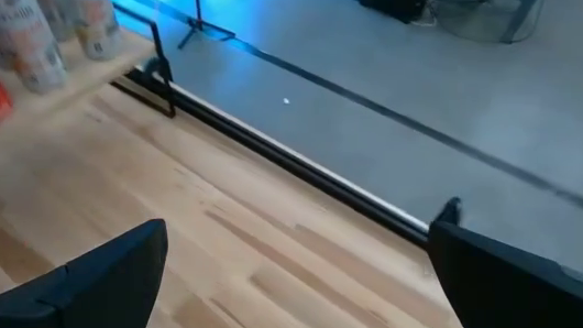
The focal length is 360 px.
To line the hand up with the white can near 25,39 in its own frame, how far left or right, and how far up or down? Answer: 11.5 inches left, then 2.2 inches up
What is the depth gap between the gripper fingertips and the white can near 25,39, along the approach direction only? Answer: 13.0 inches
